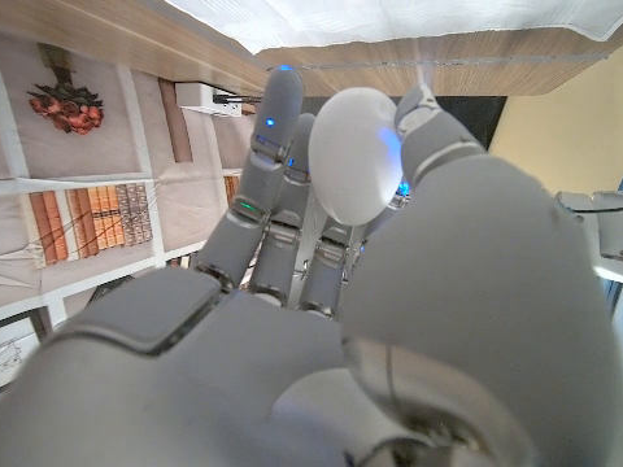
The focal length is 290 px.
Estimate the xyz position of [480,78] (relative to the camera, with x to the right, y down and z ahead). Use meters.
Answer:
(0.266, -0.224, 0.446)

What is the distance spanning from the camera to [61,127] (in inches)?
18.09

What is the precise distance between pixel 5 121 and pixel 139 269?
10.77 inches

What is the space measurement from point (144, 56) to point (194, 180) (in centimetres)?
25.3

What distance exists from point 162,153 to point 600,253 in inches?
27.57

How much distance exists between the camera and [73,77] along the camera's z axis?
472 mm

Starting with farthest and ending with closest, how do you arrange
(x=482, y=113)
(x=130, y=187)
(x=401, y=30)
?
(x=482, y=113) > (x=130, y=187) > (x=401, y=30)

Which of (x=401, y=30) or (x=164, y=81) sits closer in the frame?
(x=401, y=30)

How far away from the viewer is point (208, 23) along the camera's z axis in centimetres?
32.8

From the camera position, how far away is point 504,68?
15.43 inches

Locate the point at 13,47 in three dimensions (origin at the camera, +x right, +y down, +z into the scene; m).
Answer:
(-0.390, -0.225, 0.412)

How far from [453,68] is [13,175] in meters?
0.619

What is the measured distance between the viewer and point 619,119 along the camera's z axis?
3.830ft

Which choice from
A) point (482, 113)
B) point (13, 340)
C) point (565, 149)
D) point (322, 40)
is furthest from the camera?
point (482, 113)

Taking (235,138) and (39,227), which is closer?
(39,227)

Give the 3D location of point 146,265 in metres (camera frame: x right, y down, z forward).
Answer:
(-0.327, 0.059, 0.593)

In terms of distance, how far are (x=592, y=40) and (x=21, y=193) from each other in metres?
0.718

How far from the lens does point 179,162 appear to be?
651 millimetres

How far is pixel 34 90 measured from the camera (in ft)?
1.414

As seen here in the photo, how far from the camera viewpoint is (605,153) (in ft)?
4.003

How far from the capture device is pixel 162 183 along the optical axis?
0.615 m

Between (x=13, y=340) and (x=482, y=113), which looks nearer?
(x=13, y=340)

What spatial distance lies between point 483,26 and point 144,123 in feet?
1.863
